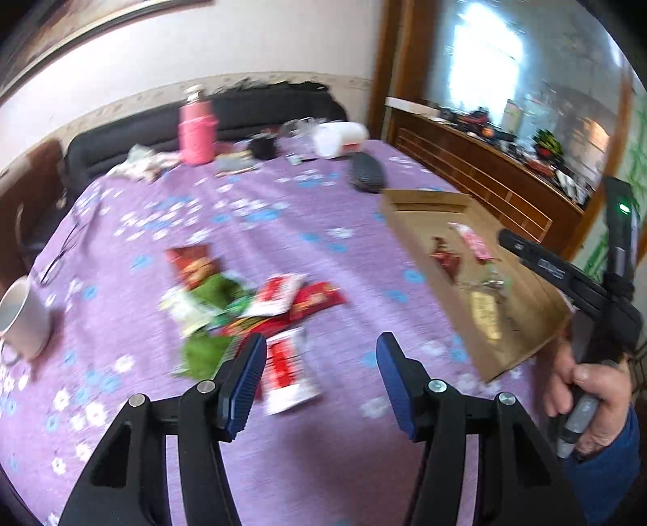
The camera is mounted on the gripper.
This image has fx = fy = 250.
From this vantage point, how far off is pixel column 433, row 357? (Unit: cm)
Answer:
Approx. 20.7 centimeters.
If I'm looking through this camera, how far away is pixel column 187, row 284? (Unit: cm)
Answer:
Approx. 21.7 centimeters.
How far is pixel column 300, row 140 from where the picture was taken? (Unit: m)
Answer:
Approx. 0.520 meters.
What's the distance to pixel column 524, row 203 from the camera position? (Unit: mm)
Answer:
Approx. 696 millimeters.
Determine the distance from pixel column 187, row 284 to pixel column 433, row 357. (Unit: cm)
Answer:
Approx. 24.6 centimeters.
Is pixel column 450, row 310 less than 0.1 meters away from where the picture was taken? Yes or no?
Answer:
No.
